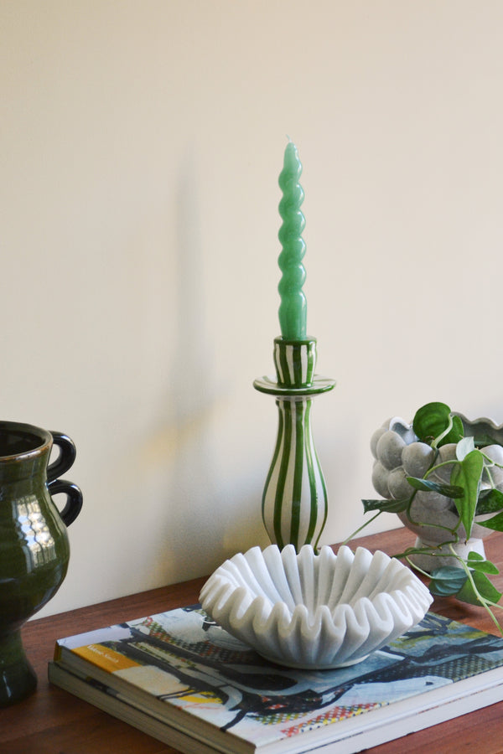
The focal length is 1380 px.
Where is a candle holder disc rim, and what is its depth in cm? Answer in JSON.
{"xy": [298, 391], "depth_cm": 127.5}
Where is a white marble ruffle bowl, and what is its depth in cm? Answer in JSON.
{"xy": [315, 603], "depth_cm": 114.8}
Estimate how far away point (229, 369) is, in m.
1.34
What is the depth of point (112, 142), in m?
1.23
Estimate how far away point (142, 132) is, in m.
1.25
